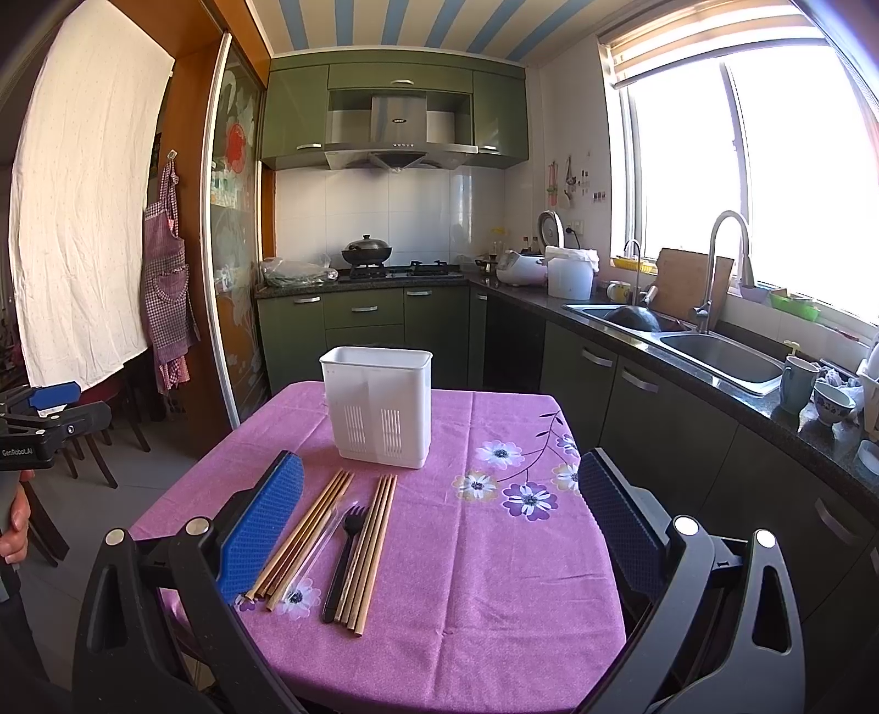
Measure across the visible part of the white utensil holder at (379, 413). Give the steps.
True size ≈ 16.7 cm
Opposite edges: (374, 463), (376, 347)
Apparent size = √((376 − 374)² + (463 − 347)²) = 116 px
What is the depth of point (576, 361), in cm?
100.6
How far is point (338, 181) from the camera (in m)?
2.09
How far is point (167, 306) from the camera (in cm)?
107.5
